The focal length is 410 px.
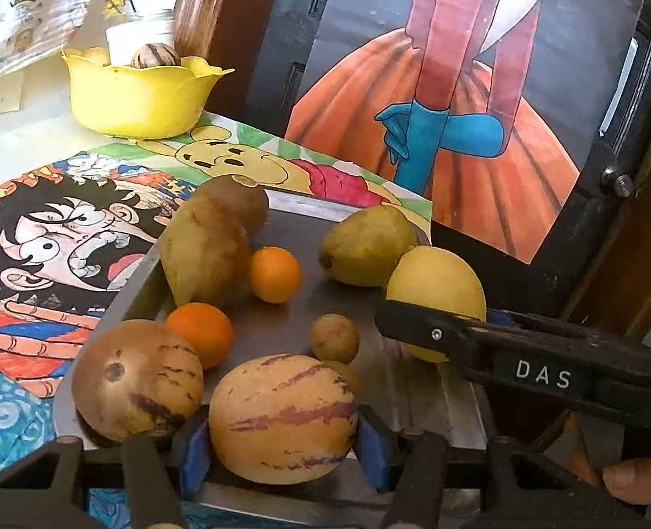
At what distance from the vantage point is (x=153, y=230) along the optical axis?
28.6 cm

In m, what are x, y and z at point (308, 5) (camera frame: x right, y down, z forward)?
(-0.019, -0.503, 0.679)

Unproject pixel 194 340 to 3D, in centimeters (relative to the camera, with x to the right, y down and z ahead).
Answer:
(-5.7, 3.3, 17.0)

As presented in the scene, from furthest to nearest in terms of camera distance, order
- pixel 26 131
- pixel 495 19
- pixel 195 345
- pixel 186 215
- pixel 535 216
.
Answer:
1. pixel 535 216
2. pixel 495 19
3. pixel 26 131
4. pixel 186 215
5. pixel 195 345

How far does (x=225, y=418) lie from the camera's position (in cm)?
11.4

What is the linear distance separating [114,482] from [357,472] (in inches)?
4.08

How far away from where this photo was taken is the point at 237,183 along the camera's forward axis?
0.899ft

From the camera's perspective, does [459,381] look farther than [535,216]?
No

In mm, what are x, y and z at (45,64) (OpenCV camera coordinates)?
(-342, -271, 387)

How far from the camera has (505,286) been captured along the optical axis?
87.2 cm

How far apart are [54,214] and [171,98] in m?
0.21

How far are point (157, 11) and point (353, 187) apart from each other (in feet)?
1.07

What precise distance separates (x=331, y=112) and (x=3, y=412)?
755 millimetres

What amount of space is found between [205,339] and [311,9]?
2.405 ft

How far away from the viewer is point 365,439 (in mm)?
115

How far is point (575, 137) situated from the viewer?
70.4 cm

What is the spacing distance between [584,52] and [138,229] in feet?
2.80

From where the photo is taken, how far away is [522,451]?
0.08 meters

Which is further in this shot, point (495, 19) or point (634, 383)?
point (495, 19)

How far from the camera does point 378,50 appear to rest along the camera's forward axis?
70.1 centimetres

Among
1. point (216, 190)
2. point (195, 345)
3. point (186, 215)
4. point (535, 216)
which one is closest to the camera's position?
point (195, 345)

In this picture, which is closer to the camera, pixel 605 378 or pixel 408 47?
pixel 605 378

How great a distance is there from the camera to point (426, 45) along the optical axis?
682 millimetres
